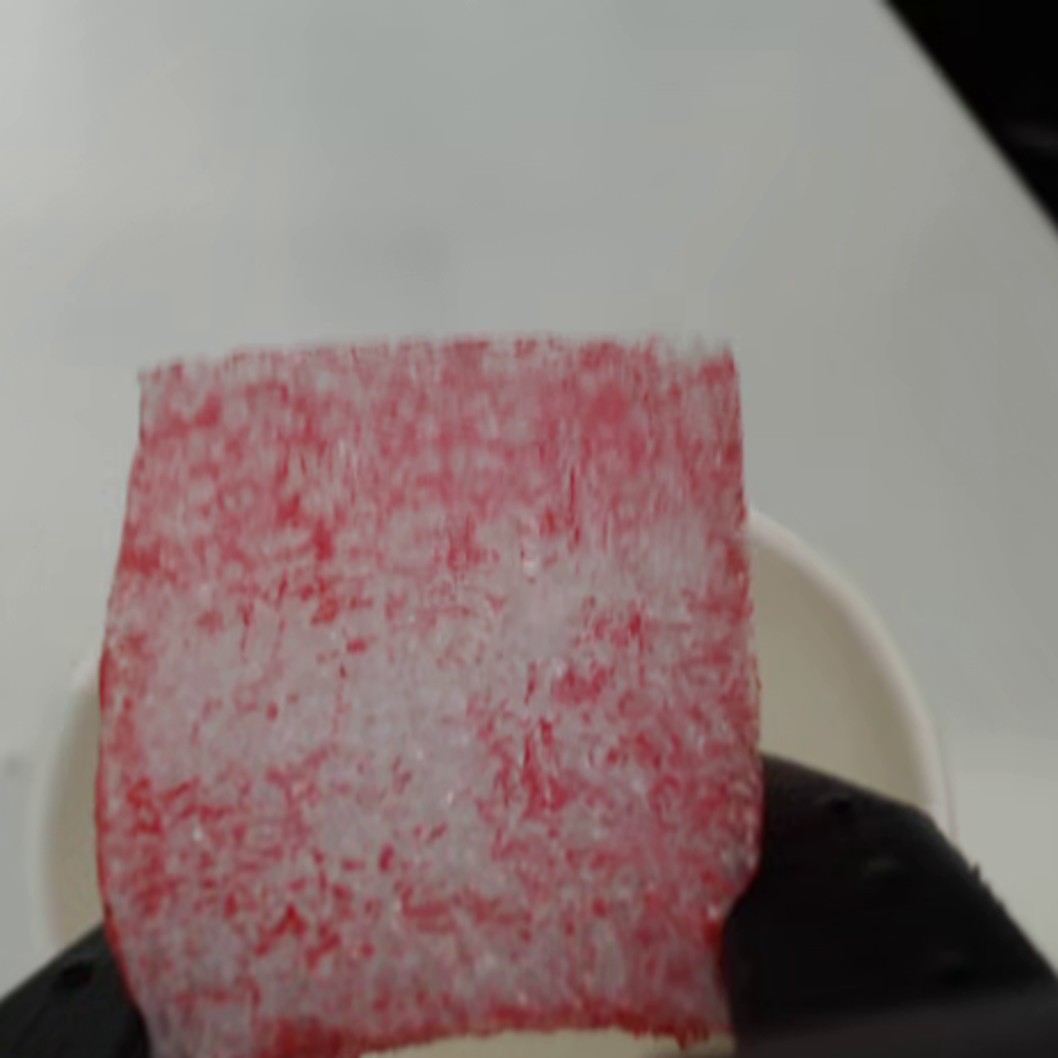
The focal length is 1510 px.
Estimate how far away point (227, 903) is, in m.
0.089
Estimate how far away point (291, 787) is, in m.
0.090
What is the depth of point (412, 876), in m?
0.090
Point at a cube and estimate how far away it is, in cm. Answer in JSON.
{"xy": [435, 711], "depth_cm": 9.1}
